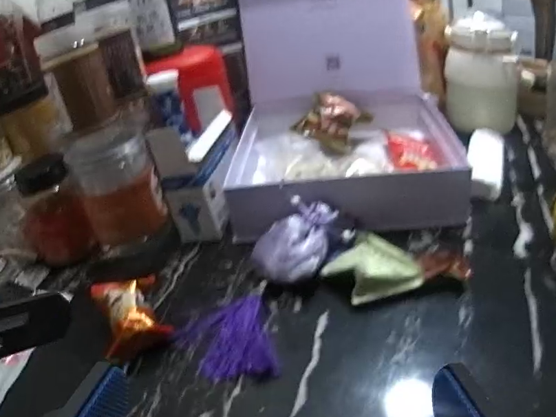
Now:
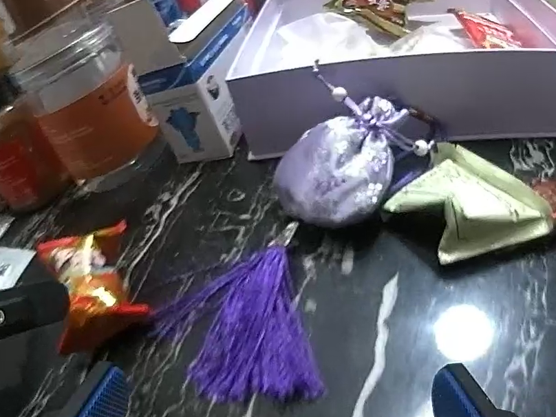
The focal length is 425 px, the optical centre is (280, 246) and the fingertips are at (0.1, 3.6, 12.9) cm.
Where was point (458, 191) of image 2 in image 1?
[364, 261]
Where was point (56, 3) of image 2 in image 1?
[103, 115]
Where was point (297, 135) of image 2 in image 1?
[267, 226]
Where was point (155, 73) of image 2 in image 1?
[174, 178]
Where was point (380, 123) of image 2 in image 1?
[319, 221]
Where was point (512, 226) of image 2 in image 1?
[398, 281]
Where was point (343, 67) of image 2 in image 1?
[298, 184]
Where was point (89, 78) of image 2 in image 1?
[123, 173]
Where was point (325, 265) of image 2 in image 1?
[284, 307]
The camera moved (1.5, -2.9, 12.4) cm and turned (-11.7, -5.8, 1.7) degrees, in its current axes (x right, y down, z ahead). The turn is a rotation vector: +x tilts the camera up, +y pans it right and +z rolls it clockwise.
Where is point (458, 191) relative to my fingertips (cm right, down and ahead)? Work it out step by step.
Match in image 1: (364, 261)
Lens distortion: too large to triangulate
Depth ≈ 16.9 cm
Right of the camera ≈ 7.6 cm
Down from the camera ≈ -2.4 cm
From the fingertips = (right, down, depth) − fingertips = (7.6, -2.4, 16.9) − (0.1, 3.6, 12.9) = (7.5, -6.0, 4.0) cm
Would the fingertips close on that exact spot? no
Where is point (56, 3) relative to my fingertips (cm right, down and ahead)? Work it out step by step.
Match in image 1: (103, 115)
Lens distortion: too large to triangulate
Depth ≈ 21.7 cm
Right of the camera ≈ -14.7 cm
Down from the camera ≈ -16.0 cm
From the fingertips = (right, down, depth) − fingertips = (-14.7, -16.0, 21.7) − (0.1, 3.6, 12.9) = (-14.8, -19.6, 8.8) cm
Would the fingertips close on that exact spot? no
